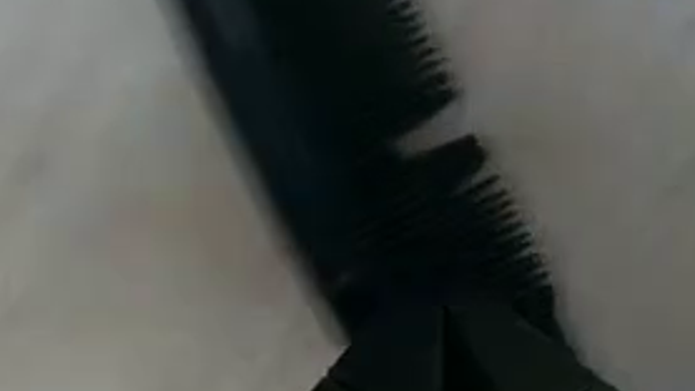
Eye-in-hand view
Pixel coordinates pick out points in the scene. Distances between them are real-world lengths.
Query: How far do you reckon point (580, 106) is from point (259, 362)? No need to be exact. Tell me briefly.
Result: My estimate is 0.06 metres.
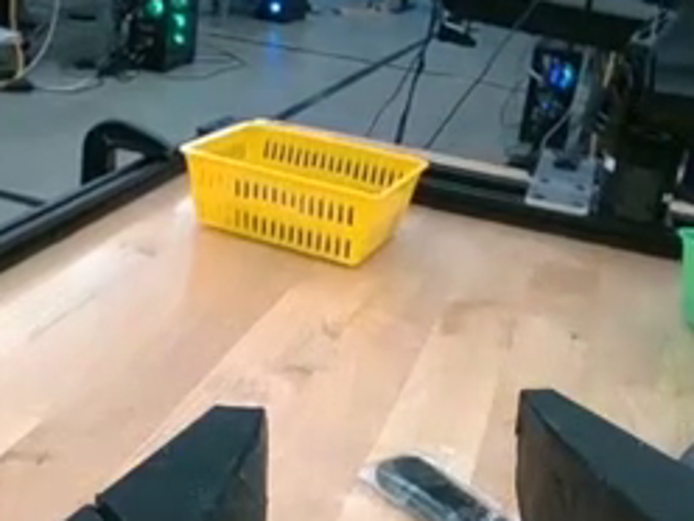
Query: How far do you reckon point (194, 233) is from point (141, 91)? No need to be exact. Tell me briefly.
Result: My estimate is 3.39 metres.
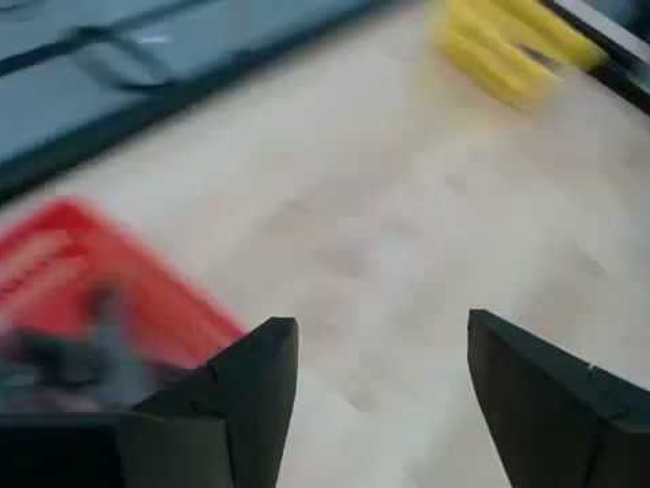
Query: How far do you reckon point (612, 130) is from point (566, 412)? No need to be exact. Tell me briefly.
Result: My estimate is 0.55 metres.
